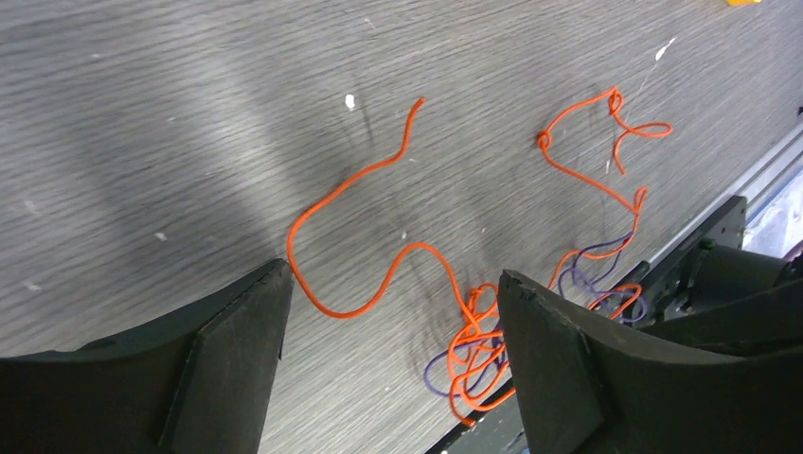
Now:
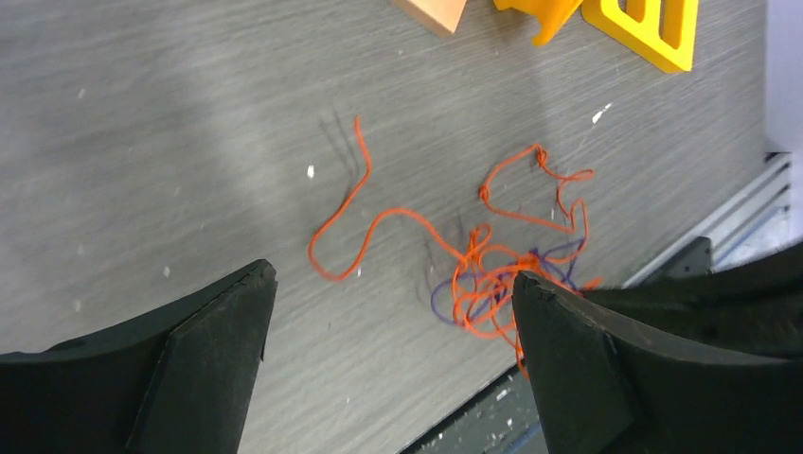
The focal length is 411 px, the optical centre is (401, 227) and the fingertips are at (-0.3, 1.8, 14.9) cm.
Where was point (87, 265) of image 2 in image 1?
[43, 230]
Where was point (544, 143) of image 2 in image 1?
[608, 80]
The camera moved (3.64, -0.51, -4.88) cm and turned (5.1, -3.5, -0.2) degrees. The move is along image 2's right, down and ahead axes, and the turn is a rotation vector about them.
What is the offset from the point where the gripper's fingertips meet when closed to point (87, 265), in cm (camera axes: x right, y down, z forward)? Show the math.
In image 1: (43, 230)
Lens distortion: small
Without the rotation = (43, 230) rotated by (-5.1, 3.5, 0.2) degrees = (83, 265)
Parallax in x = 83 − 87 = -4 px, too small to triangulate
Estimated depth ≈ 16.7 cm
Right of the camera = (x − centre x) × depth ÷ focal length = (87 − 401) × 16.7 ÷ 411 = -12.8 cm
Down from the camera = (y − centre y) × depth ÷ focal length = (265 − 227) × 16.7 ÷ 411 = 1.5 cm
Offset = (right, down, depth) − fingertips = (-12.8, 1.5, 16.7) − (-0.3, 1.8, 14.9) = (-12.5, -0.3, 1.8) cm
Between the fingers? no
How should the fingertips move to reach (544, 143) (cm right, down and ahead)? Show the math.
In image 1: (608, 80)
Lens distortion: small
Without the rotation = (608, 80) rotated by (-5.1, 3.5, 0.2) degrees = (635, 117)
Parallax in x = 635 − 544 = 91 px
Pixels from centre = 635 − 401 = 234 px
Depth = (focal length × move right − pixels from centre × move ahead) ÷ parallax = (411 × 3.64 − 234 × (-4.88)) ÷ 91 = (1496.04 − (-1141.92)) ÷ 91 = 2637.96 ÷ 91 = 29.0 cm
Right of the camera = (x − centre x) × depth ÷ focal length = (544 − 401) × 29.0 ÷ 411 = 10.1 cm
Down from the camera = (y − centre y) × depth ÷ focal length = (143 − 227) × 29.0 ÷ 411 = -5.9 cm
Offset = (right, down, depth) − fingertips = (10.1, -5.9, 29.0) − (-0.3, 1.8, 14.9) = (10.4, -7.7, 14.1) cm
Between the fingers? no
